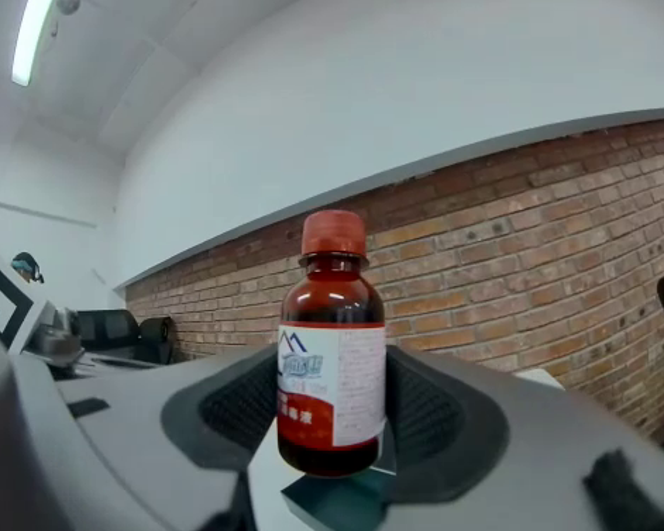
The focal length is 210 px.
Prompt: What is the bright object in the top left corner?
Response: It is a long ceiling light.

Prompt: From the camera, how far is the spot at pixel (199, 104)? A rough figure will do.
Response: Estimated at 44 inches.

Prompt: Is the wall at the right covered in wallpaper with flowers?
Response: No, it isn't.

Prompt: What depth would a depth sensor at the camera report for the spot at pixel (220, 127)? A rough figure will do.
Response: The spot at pixel (220, 127) sits about 38 inches away.

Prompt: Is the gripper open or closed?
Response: The gripper is closed around an object.

Prompt: Let me know the depth of the bottle at (333, 345). A rough figure will do.
Response: 3 inches from the camera.

